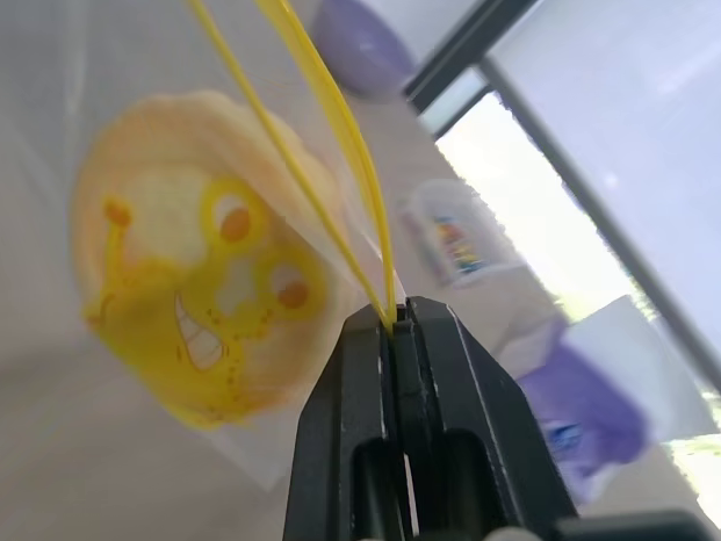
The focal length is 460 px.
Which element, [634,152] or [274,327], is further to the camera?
[634,152]

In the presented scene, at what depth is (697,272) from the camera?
60.2 cm

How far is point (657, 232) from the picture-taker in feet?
2.05

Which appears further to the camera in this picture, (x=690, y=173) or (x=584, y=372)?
(x=690, y=173)

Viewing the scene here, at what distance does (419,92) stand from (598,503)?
631 millimetres

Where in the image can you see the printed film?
(127,167)

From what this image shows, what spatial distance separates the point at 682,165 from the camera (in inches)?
23.92

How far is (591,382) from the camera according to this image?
32.5 centimetres

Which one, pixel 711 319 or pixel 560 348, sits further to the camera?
pixel 711 319

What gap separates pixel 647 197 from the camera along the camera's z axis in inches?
24.89

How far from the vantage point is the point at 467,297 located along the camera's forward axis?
418 mm

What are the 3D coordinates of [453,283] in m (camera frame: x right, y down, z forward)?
(0.082, 0.012, 0.407)

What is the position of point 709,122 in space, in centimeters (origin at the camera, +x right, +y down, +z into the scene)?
(44.8, -19.0, 59.0)

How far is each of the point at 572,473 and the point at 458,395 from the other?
323 mm

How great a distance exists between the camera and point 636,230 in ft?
2.10

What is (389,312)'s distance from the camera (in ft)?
0.29

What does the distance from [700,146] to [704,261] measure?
149mm

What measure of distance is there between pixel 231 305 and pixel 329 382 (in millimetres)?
59
